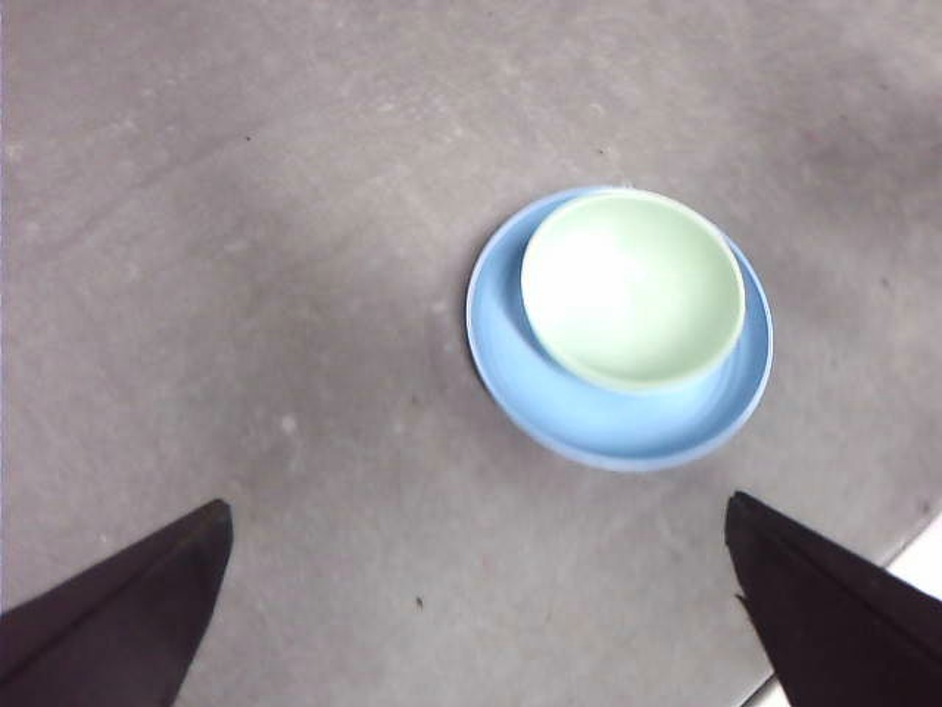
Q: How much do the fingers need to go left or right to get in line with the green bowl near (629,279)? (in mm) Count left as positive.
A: -102
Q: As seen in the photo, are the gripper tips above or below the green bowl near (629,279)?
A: below
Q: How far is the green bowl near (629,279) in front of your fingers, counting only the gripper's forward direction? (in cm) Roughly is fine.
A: 35
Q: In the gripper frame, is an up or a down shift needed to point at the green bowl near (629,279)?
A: down
